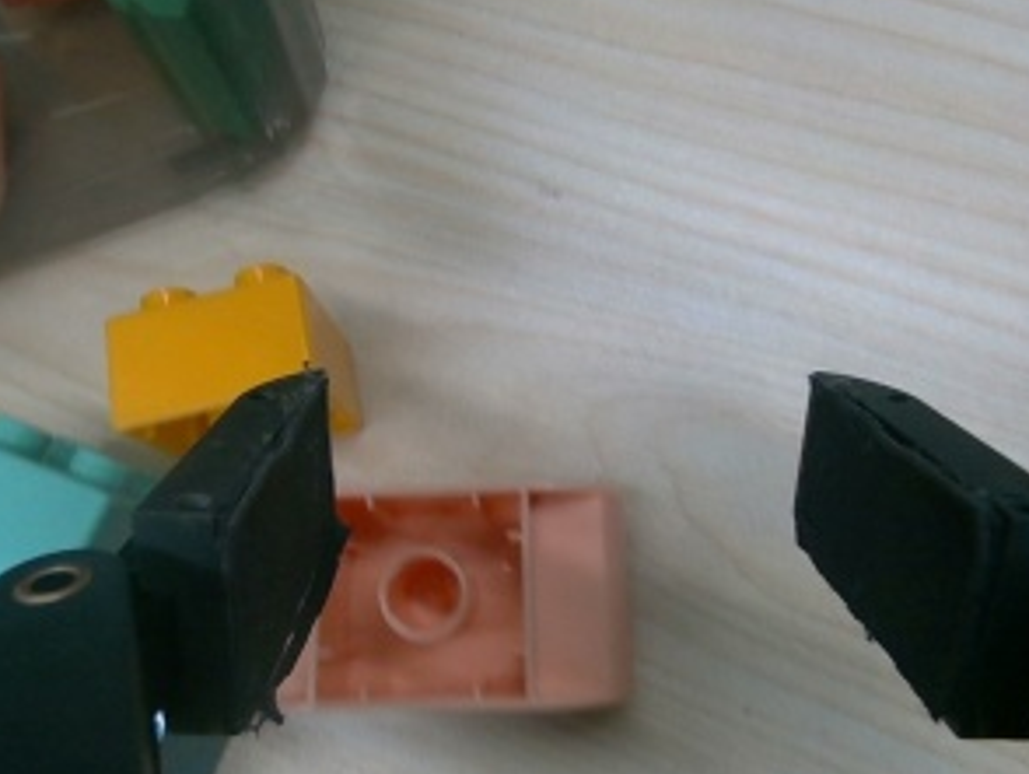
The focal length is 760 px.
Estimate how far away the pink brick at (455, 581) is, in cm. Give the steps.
Real size ~ 3.0 cm
Endpoints: (455, 495), (455, 705)
Size in pixels = 705 - 495 = 210 px
Depth = focal length * real size / size in pixels = 760 * 3.0 / 210 = 10.9 cm
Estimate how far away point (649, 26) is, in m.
0.167
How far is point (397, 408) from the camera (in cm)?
14.4
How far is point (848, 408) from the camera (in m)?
0.086
